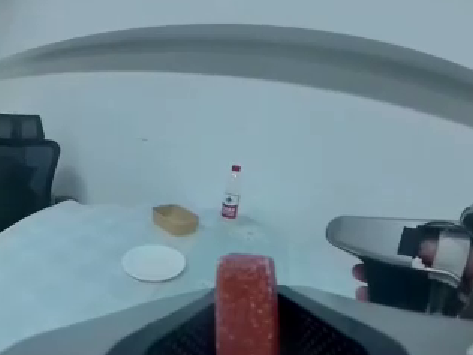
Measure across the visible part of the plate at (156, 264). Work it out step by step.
Physical size ≈ 15.8 cm
Edge pixels: (121, 263), (186, 263)
Apparent size = 186 - 121 = 65 px
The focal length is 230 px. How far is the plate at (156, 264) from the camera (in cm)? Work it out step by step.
Distance = focal length * physical size / apparent size = 230 * 15.8 / 65 = 55.9 cm
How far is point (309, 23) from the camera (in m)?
0.660
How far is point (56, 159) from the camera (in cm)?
107.3
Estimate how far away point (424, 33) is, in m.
0.557
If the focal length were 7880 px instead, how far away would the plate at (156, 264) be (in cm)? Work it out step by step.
Distance = focal length * physical size / apparent size = 7880 * 15.8 / 65 = 1915.4 cm
